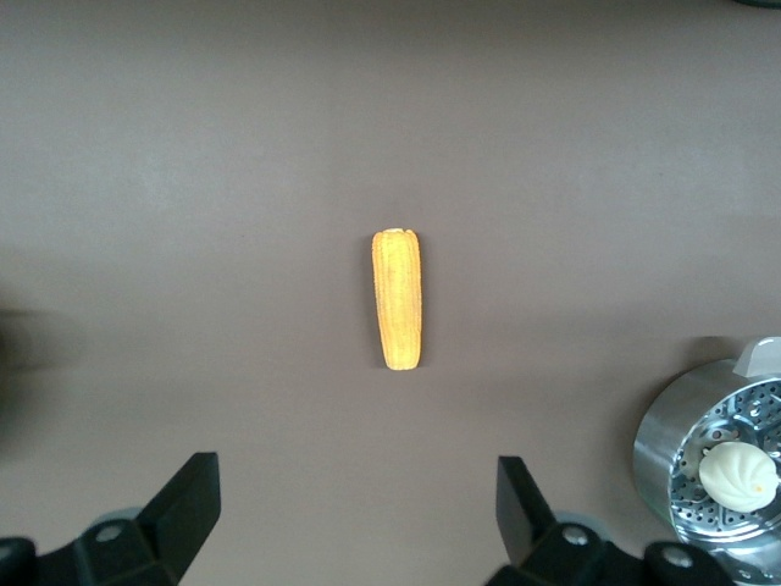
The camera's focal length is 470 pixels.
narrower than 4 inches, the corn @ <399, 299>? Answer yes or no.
yes
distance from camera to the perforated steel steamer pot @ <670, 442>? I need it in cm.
Depth: 51.0 centimetres.
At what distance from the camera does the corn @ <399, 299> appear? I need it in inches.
The corn @ <399, 299> sits about 19.9 inches away.
